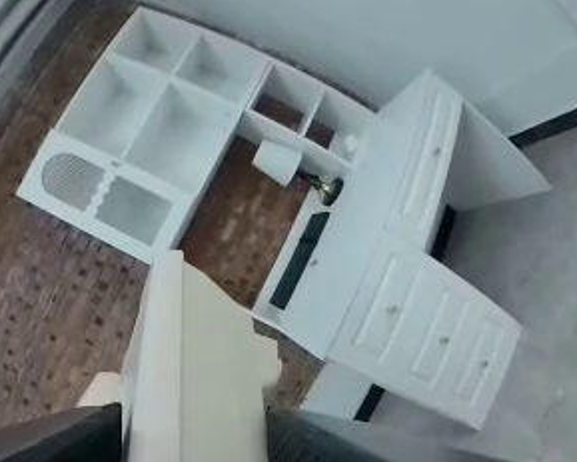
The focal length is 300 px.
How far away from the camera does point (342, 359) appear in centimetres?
77.7

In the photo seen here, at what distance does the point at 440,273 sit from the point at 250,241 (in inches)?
31.89

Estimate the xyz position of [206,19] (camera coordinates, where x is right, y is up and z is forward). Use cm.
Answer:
(-37.6, 116.6, 146.3)

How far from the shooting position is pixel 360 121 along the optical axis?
1.38 metres

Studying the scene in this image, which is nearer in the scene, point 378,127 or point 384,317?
point 384,317

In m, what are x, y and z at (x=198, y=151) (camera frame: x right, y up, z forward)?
(-0.394, 0.372, 1.330)

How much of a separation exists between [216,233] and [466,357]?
1.08 metres

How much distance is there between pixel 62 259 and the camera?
3.712 feet

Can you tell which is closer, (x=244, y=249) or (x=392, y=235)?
(x=392, y=235)

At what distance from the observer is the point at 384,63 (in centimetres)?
139.4

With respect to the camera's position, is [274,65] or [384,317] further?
[274,65]

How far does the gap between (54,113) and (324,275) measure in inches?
58.90

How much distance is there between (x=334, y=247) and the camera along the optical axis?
3.546 ft

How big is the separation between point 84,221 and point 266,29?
1.28 meters

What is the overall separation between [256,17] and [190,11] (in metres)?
0.38

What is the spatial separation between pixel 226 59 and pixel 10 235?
132.8 cm

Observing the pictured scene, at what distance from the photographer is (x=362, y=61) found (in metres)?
1.44

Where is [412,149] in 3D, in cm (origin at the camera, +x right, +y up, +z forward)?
(38.1, 24.9, 94.2)

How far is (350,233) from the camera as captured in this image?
3.368 ft

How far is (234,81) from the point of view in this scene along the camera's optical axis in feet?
4.64

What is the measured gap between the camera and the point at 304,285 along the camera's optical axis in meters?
1.14
